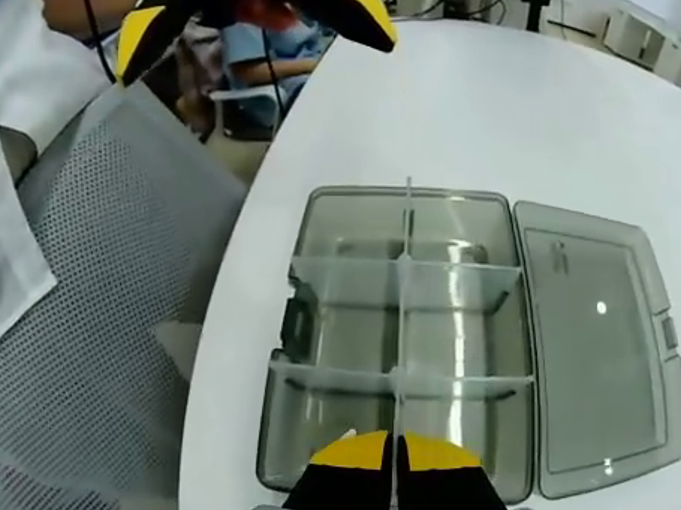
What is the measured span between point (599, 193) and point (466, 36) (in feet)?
1.404

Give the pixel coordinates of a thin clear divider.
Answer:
[401, 319]

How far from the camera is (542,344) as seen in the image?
0.128 m

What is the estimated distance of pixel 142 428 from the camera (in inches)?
6.22

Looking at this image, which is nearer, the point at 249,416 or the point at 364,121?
the point at 249,416

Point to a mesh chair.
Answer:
[111,302]

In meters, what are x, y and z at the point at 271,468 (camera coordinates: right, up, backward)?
(-0.033, -0.087, -0.108)

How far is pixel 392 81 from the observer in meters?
0.351

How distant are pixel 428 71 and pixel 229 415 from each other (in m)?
0.434

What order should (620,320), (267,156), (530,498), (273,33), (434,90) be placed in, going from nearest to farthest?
(530,498)
(620,320)
(267,156)
(434,90)
(273,33)

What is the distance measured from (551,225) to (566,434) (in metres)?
0.125

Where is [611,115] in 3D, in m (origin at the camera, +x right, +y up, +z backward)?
(0.348, 0.208, -0.280)

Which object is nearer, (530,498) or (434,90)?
(530,498)

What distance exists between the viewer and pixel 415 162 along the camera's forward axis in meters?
0.256

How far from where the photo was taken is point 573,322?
0.441 ft

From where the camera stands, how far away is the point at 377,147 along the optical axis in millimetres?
274

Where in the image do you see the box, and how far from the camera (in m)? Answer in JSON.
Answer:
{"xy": [276, 422], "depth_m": 0.122}

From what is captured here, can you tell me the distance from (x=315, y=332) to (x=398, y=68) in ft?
1.212

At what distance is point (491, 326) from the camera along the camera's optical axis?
0.162 metres

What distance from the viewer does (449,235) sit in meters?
0.195
